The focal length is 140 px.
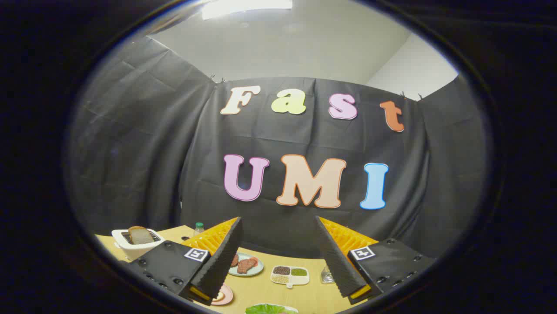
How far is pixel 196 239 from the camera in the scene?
81 millimetres

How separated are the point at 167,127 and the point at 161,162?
27.1cm

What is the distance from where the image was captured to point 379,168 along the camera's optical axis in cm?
68.2

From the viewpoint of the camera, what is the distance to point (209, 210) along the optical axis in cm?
83.1

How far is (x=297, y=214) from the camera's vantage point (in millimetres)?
742

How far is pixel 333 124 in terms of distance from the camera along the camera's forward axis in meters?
0.81

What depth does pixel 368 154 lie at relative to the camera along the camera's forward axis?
2.386 feet

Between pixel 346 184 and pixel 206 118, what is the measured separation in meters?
1.12

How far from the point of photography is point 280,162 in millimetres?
823

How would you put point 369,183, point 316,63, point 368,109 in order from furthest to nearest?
1. point 316,63
2. point 368,109
3. point 369,183

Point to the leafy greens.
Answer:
(267,309)

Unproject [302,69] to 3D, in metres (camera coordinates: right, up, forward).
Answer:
(0.257, 1.350, 1.416)

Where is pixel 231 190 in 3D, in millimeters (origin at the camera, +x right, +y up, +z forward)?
(-319, -198, 840)

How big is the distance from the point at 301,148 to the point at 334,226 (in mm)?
722

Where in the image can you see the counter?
(261, 290)

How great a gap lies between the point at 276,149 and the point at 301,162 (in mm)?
173

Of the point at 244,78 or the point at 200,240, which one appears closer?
the point at 200,240

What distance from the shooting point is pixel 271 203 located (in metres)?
0.78

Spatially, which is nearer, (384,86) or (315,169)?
(315,169)
